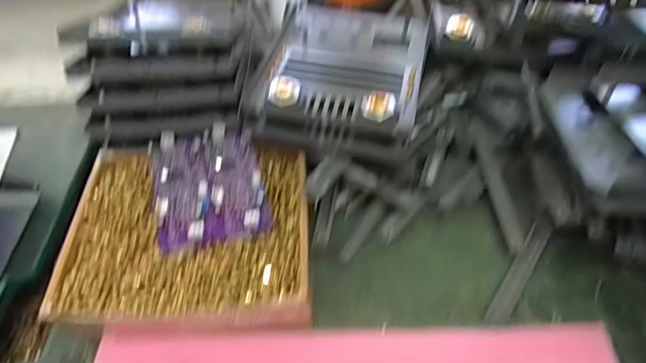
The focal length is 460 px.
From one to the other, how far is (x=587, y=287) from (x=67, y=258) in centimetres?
45.5

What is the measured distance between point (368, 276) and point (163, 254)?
0.181 m

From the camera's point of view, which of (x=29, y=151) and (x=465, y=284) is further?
(x=29, y=151)

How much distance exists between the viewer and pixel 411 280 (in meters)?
0.417

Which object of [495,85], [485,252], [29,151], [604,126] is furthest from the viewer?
[29,151]

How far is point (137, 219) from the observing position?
42.1 centimetres

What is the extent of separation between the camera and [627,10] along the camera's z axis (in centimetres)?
46.2

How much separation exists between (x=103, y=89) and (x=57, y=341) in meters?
0.237

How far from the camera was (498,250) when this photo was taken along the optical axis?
42.3cm

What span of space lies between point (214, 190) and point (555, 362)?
0.317 meters

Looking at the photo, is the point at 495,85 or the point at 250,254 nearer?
the point at 250,254

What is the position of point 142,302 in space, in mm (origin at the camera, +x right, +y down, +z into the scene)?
(-146, 98, 370)

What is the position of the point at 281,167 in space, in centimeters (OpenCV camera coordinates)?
(-4.2, -1.4, 46.0)

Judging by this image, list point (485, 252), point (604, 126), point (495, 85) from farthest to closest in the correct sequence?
point (495, 85), point (485, 252), point (604, 126)

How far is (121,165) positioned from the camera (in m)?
0.461

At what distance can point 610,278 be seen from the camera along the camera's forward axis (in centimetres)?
40.1

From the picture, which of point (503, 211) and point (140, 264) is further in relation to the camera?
point (503, 211)

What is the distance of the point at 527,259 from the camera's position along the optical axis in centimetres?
41.3

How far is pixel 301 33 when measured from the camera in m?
0.498

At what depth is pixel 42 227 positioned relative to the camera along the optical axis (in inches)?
19.12

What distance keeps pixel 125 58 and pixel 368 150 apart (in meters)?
0.249

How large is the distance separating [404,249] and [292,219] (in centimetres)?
11.1

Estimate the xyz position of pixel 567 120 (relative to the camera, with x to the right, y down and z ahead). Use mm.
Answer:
(211, -53, 395)
